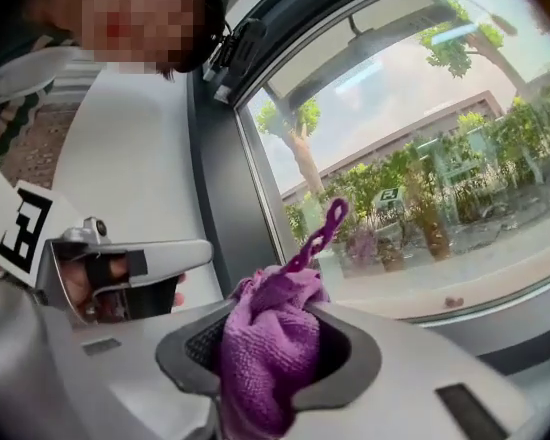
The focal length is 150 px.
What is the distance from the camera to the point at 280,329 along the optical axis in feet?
0.23

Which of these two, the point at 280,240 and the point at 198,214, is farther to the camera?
the point at 280,240

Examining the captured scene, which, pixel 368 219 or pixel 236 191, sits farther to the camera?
pixel 236 191

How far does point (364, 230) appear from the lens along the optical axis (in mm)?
216

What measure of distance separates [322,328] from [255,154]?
35.5 centimetres

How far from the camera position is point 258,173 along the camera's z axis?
1.096 ft

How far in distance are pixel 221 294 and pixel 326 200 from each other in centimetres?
24.3

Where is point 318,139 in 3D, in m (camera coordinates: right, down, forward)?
(0.078, -0.144, 0.248)

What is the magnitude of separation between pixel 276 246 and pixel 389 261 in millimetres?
201

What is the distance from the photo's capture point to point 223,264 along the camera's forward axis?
0.22 metres

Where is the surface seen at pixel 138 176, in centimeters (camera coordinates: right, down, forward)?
(-22.9, -7.5, 19.7)

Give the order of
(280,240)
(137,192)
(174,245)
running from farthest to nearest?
1. (280,240)
2. (137,192)
3. (174,245)

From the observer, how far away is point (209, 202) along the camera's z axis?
0.23 meters

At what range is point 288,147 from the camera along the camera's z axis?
11.47 inches

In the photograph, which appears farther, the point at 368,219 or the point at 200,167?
the point at 200,167

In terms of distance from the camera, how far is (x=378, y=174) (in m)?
0.19

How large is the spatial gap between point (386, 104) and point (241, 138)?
29.9cm

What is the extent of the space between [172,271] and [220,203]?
0.15m

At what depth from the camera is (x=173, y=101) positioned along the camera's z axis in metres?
0.27

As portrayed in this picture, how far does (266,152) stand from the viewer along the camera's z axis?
329 mm

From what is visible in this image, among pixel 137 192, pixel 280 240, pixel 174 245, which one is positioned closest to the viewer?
pixel 174 245

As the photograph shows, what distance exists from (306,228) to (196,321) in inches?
9.67

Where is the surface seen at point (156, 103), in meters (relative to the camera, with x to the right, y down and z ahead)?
(-0.263, -0.263, 0.235)
